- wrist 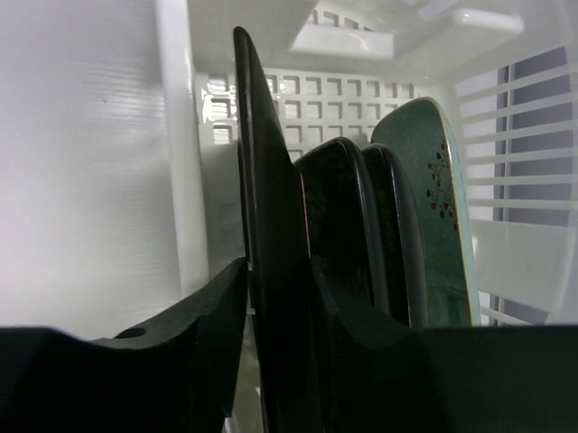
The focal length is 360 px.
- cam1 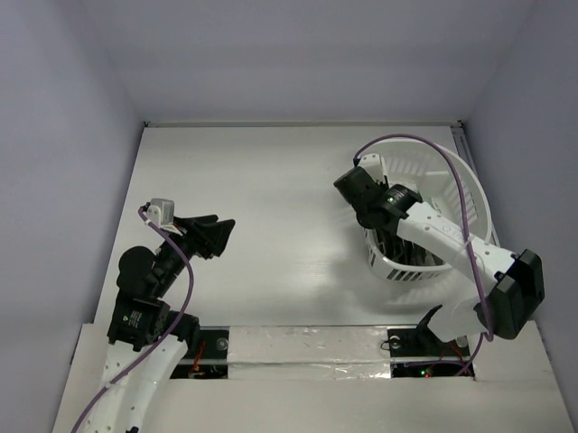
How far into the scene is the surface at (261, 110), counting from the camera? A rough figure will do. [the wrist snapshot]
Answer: 12 cm
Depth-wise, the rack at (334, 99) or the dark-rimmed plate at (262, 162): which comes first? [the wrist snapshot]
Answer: the dark-rimmed plate
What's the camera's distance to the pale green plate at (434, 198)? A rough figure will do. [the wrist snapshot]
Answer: 28 cm
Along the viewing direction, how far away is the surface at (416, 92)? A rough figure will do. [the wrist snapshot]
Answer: 36 cm
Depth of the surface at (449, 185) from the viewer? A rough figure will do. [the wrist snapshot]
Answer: 25 cm
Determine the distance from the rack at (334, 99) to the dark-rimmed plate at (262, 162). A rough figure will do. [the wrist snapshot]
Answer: 24 cm
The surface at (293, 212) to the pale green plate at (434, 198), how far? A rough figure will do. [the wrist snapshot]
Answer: 18 cm
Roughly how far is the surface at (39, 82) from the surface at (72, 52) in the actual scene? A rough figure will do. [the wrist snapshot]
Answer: 3 cm
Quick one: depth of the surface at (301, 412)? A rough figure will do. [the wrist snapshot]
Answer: 13 cm
